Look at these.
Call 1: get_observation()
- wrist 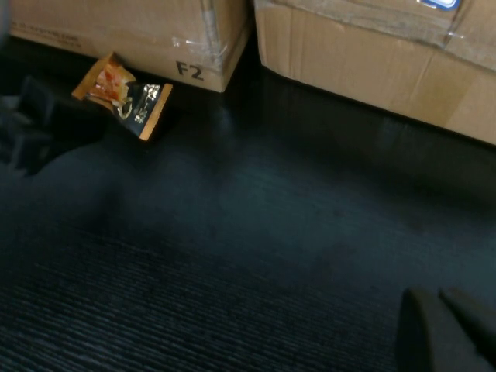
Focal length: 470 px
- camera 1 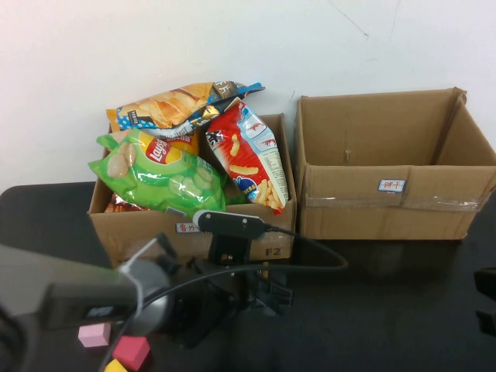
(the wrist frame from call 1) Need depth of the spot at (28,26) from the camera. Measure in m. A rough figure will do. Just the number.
0.45
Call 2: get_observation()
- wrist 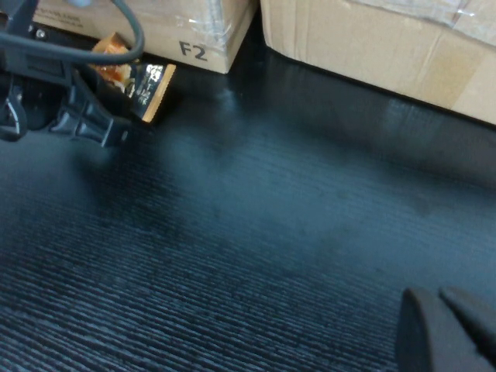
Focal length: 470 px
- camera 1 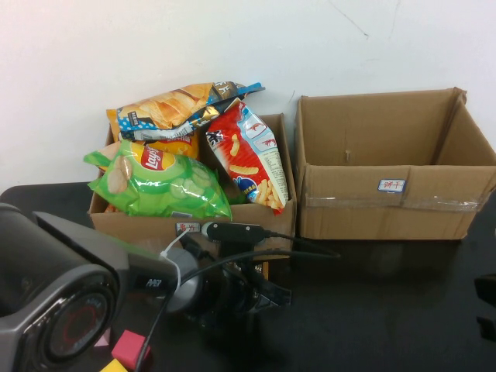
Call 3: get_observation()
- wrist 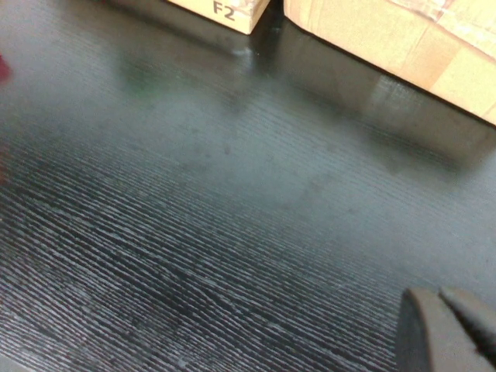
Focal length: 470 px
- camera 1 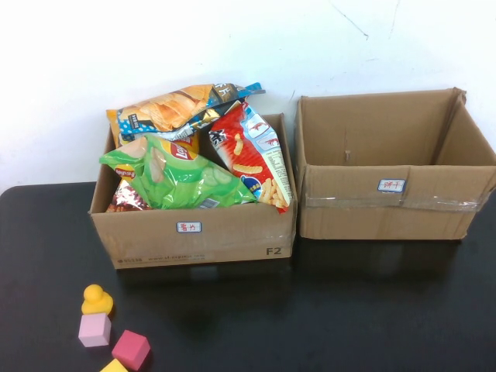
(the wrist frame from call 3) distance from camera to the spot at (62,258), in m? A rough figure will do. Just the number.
0.44
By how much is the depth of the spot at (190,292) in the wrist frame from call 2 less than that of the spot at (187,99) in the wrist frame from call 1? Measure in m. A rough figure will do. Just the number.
0.08
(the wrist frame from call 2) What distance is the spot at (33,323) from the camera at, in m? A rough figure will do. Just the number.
0.37
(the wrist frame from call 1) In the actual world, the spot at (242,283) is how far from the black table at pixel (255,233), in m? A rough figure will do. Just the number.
0.04
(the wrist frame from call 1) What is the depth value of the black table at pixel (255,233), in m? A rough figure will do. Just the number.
0.39
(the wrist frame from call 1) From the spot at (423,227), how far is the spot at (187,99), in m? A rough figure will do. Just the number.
0.24
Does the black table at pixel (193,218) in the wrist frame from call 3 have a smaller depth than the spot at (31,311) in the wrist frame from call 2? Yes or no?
No.
